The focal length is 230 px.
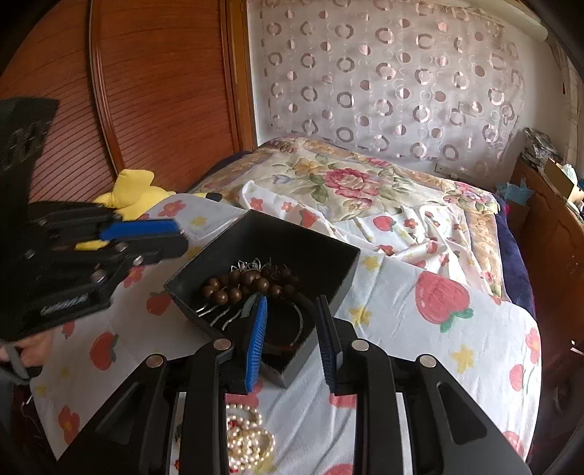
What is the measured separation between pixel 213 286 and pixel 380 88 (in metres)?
1.881

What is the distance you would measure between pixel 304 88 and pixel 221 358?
2097mm

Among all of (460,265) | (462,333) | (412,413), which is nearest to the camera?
(412,413)

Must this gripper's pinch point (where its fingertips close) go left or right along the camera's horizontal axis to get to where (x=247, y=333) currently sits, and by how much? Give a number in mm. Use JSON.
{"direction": "left", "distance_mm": 19}

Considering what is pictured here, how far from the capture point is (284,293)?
0.201 meters

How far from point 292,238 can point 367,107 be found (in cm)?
181.2

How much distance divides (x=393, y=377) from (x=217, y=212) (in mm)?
336

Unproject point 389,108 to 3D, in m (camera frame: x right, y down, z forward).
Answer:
(0.787, -1.095, 1.426)

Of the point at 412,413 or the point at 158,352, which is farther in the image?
the point at 158,352

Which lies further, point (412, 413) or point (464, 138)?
point (464, 138)

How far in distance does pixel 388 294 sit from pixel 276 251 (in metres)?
0.132

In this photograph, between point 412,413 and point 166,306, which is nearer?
point 412,413

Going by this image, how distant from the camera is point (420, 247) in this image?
531 millimetres

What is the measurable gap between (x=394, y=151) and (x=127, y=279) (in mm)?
1976

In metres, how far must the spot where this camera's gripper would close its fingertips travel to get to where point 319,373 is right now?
0.085

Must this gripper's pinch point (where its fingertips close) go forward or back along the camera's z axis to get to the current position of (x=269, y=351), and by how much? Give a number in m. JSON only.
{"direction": "forward", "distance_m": 0.033}

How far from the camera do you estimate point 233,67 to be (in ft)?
2.943

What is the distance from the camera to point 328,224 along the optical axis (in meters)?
0.649

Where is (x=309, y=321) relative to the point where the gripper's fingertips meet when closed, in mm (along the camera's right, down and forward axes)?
(16, 31, 65)

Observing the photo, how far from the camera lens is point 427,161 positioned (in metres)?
1.547

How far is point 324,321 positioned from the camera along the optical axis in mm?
100

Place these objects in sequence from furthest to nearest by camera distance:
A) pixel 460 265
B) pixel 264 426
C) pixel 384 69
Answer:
pixel 384 69
pixel 460 265
pixel 264 426

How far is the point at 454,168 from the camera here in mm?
1437

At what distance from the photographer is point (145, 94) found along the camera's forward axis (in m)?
0.589

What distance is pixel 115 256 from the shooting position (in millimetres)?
92

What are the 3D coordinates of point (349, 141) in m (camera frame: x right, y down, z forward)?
(0.517, -0.919, 1.778)

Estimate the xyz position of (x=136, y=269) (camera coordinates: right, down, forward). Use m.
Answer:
(-0.218, 0.032, 0.264)
